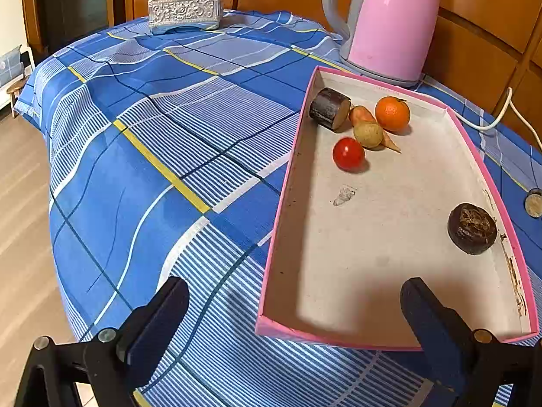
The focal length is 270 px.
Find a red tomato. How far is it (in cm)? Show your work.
Location: (347, 152)
Opposite edges: (348, 137), (348, 170)
Size in pixels = 170 - 137 = 33 px
Actual size ≈ 2.7 cm
Depth = focal length × actual size / size in pixels = 270 × 2.7 / 33 = 22.1 cm
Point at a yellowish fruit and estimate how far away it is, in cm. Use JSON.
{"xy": [369, 133], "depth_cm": 22.9}
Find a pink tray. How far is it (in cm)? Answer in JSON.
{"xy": [338, 268], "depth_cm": 15.7}
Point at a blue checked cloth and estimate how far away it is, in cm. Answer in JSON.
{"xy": [169, 135], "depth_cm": 21.6}
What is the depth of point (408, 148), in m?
0.26
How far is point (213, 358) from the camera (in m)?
0.15
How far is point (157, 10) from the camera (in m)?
0.42
